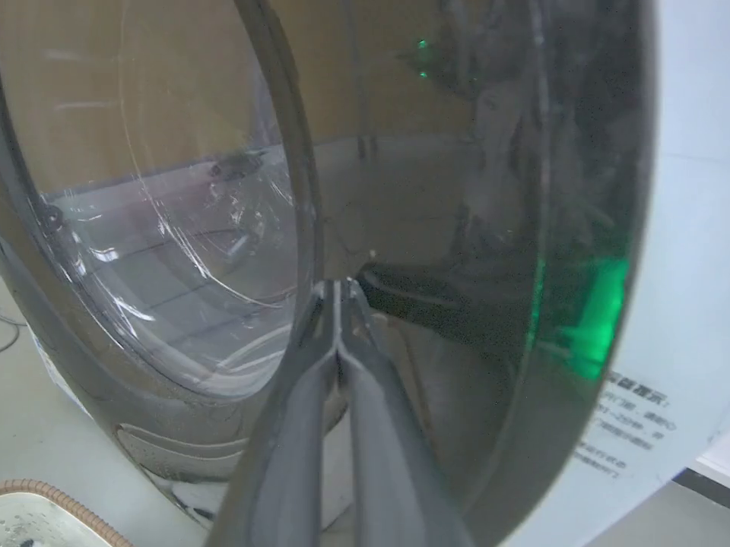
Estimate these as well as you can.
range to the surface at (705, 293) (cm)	10.5
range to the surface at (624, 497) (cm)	14.4
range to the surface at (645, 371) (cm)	12.0
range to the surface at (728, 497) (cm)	65.9
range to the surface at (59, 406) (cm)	53.4
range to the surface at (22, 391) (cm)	54.3
